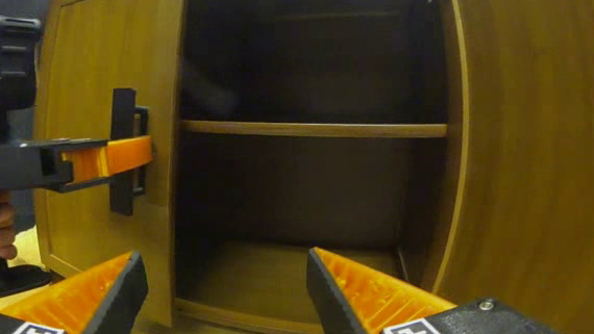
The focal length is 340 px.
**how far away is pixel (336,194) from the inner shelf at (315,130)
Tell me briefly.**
Straight line: 41.4 centimetres.

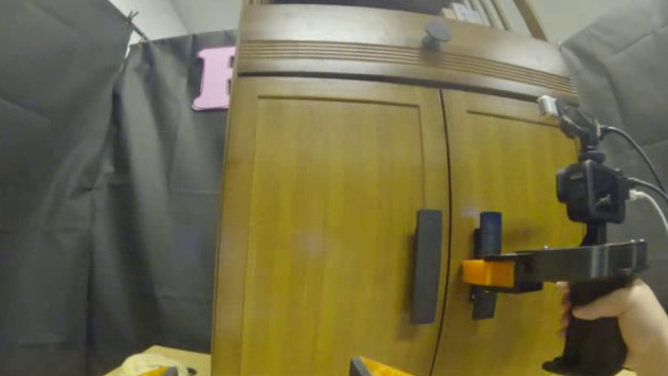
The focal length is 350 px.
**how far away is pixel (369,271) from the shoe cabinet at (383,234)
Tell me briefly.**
Straight line: 5.4 centimetres.

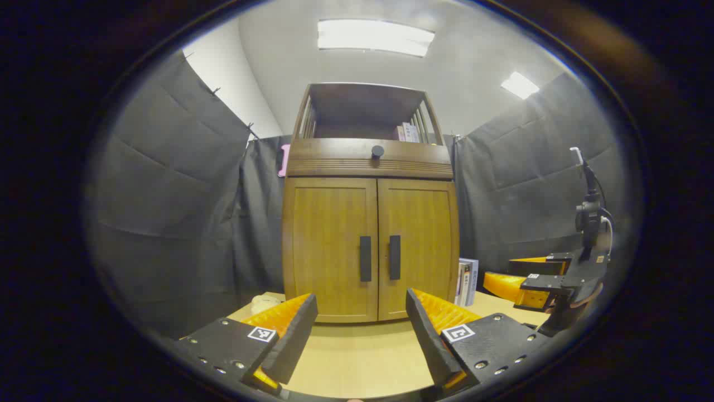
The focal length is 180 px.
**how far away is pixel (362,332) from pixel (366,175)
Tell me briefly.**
Straight line: 59.7 centimetres.

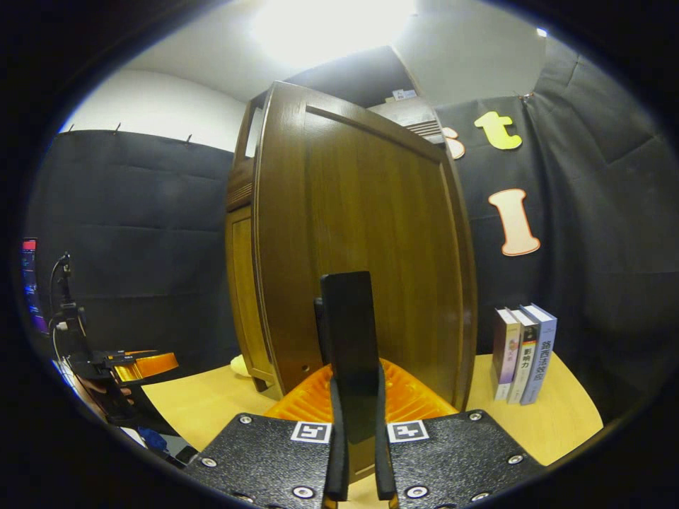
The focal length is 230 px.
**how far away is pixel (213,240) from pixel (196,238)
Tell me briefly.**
Straight line: 10.5 centimetres.

